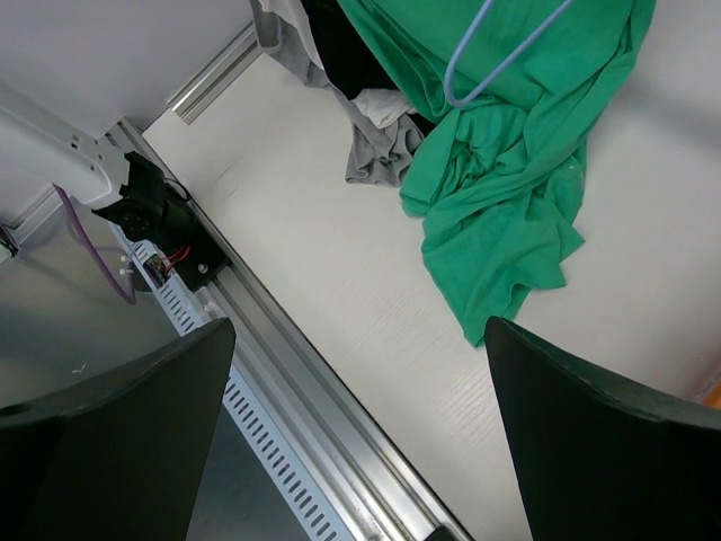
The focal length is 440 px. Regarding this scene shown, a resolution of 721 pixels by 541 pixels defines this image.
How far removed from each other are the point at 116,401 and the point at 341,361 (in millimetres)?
440

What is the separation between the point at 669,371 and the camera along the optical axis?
412 millimetres

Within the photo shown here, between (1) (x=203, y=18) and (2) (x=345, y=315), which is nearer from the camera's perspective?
(2) (x=345, y=315)

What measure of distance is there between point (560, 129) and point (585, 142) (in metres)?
0.075

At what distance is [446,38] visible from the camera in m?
0.424

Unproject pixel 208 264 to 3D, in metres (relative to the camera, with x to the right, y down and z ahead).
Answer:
(-0.212, -0.017, 0.607)

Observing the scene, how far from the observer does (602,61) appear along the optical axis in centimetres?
41.4

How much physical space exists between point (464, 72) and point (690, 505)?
1.511 feet

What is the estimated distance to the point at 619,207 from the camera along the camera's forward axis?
1.564 ft

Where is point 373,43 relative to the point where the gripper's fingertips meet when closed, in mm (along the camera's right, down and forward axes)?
(13, -243, 274)

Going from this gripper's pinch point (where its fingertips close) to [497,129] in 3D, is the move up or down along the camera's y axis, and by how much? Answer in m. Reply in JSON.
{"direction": "up", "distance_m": 0.173}

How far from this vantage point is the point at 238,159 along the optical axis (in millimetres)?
674

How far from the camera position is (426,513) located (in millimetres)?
434

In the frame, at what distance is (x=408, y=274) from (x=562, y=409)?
0.433 m

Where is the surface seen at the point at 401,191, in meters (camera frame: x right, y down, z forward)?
(0.047, -0.101, 0.524)

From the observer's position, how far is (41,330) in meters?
0.679

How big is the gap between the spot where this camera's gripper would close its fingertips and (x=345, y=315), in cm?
38.4

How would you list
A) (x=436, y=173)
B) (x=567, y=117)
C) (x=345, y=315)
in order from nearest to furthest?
(x=567, y=117) < (x=436, y=173) < (x=345, y=315)

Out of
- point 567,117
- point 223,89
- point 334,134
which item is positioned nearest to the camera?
point 567,117

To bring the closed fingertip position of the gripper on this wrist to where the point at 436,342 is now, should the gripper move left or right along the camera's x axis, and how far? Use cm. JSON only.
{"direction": "right", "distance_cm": 8.4}

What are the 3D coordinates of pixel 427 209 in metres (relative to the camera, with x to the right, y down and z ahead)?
(0.078, -0.080, 0.522)

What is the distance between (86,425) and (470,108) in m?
0.475

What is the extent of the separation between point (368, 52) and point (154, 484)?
0.503 metres

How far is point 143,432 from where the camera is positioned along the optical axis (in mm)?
91

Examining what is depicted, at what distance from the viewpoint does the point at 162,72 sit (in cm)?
77.8

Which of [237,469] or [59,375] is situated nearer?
[237,469]

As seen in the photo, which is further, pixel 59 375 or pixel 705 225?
pixel 59 375
